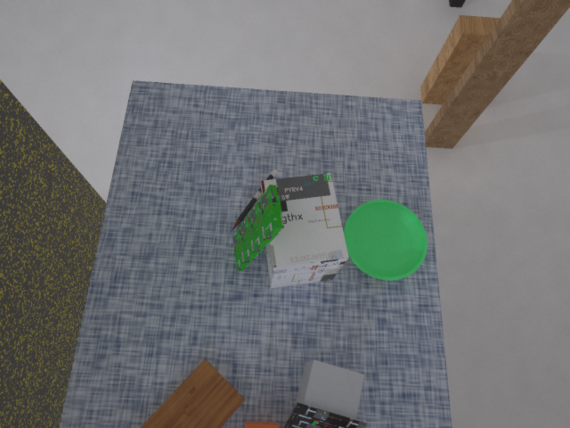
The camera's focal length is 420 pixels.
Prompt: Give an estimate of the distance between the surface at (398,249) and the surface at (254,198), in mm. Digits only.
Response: 252

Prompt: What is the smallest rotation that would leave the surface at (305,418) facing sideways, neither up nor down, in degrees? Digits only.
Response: 19

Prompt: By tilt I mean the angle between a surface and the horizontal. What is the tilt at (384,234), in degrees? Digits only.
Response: 0

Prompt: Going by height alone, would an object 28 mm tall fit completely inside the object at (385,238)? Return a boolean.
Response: False

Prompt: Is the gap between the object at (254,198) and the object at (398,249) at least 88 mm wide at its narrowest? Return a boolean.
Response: True

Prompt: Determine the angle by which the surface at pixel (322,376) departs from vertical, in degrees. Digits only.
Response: 90

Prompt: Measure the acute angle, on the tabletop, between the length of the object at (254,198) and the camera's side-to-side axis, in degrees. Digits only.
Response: 58

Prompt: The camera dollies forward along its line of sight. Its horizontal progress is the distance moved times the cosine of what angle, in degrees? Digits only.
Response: 68

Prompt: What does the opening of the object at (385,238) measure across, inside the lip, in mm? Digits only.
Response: 127

